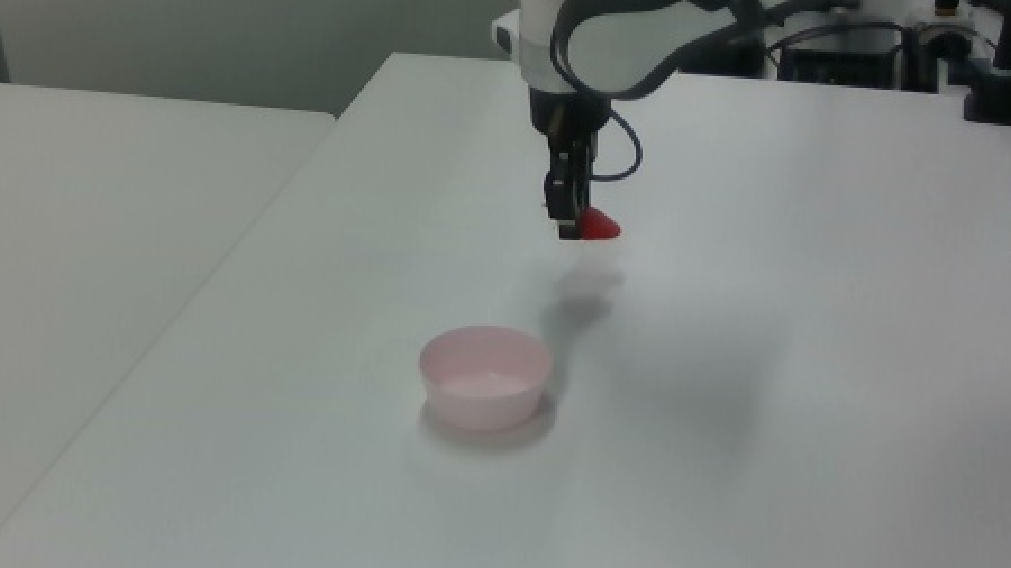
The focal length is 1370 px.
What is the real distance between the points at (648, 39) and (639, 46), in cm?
0.8
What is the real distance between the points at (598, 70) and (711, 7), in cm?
10.0
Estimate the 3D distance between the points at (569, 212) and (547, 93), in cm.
11.8
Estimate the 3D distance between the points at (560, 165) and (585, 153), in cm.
3.2
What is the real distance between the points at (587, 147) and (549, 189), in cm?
5.9
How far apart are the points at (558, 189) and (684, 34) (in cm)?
25.7
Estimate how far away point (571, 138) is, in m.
1.27
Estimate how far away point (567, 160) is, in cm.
128.2
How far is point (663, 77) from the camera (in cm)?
107.7
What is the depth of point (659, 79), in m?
1.08
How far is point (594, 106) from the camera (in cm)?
124.8
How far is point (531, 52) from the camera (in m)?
1.22
